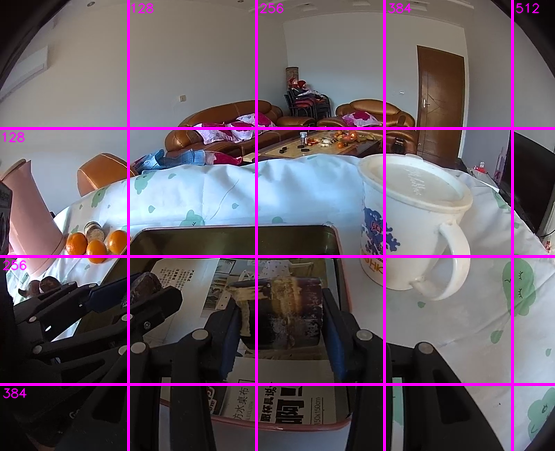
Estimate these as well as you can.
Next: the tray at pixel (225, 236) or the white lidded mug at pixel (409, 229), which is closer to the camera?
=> The white lidded mug is nearer.
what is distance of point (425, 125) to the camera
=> It's about 2.742m away.
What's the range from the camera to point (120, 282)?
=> It's about 0.122m away.
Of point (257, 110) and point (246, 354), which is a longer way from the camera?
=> point (257, 110)
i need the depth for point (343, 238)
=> Around 0.225m.
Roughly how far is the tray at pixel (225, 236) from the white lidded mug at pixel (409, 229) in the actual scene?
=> Around 0.151m, point to point.
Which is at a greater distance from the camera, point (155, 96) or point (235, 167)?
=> Point (155, 96), I'd say.
